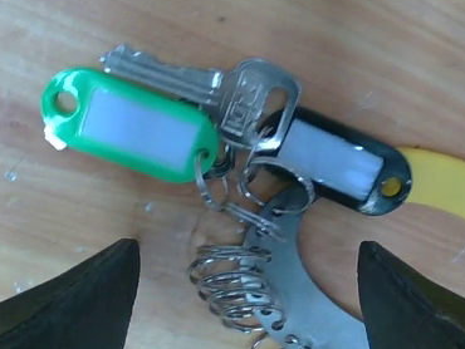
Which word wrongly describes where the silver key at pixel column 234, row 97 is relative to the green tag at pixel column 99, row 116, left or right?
left
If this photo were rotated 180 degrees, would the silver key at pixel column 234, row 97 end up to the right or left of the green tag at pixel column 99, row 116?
left
